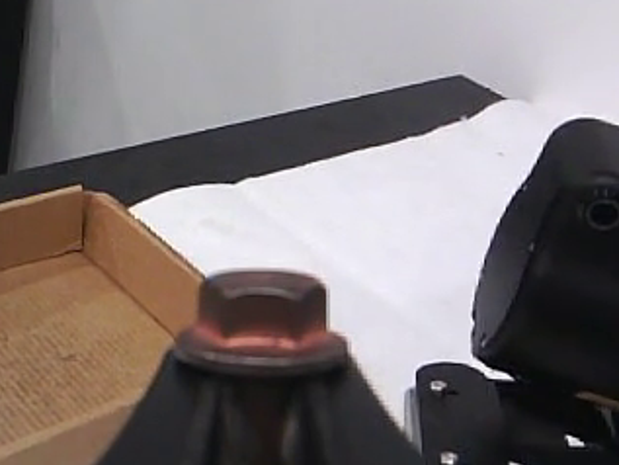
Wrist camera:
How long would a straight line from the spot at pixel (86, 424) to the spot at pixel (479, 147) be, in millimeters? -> approx. 499 millimetres
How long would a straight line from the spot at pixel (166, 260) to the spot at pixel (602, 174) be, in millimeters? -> approx. 288 millimetres
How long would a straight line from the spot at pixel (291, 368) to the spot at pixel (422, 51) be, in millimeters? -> approx. 893 millimetres
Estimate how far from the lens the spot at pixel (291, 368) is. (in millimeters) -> approx. 101 millimetres
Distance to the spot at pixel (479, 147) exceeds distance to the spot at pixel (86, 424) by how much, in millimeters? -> approx. 415 millimetres
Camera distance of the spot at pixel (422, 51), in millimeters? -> approx. 965 millimetres
